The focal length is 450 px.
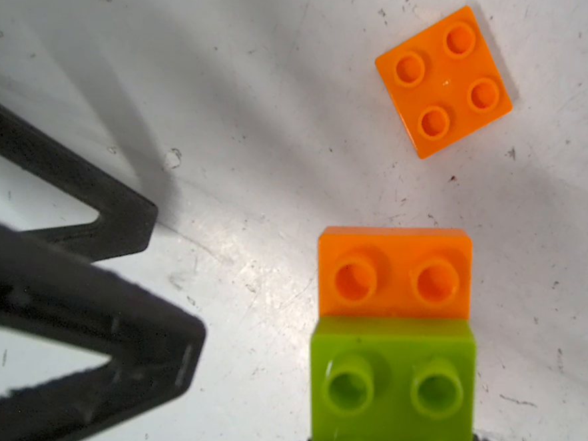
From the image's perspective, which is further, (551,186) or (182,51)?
(182,51)

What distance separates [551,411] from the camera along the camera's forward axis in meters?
0.143

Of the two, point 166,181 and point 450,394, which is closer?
point 450,394

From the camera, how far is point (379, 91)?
0.462 ft

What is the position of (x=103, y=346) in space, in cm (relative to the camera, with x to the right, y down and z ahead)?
(-3.0, 1.9, 8.3)

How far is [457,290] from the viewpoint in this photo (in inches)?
3.34

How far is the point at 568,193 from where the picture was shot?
0.131 metres

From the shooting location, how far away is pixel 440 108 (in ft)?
0.407

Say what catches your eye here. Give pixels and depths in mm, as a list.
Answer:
- orange brick (393, 272): 90 mm
- long lime green brick (393, 439): 82 mm
- orange square (443, 82): 126 mm

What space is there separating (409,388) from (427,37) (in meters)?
0.093

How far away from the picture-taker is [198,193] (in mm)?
160

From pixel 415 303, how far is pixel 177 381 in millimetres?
48

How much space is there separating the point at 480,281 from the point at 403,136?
0.053 meters

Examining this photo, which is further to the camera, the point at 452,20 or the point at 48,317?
the point at 452,20

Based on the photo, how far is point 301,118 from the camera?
0.148 metres

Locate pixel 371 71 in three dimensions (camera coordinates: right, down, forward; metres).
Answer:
(0.025, -0.044, 0.140)

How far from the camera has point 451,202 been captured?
0.461 ft

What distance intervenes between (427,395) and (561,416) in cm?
10.0
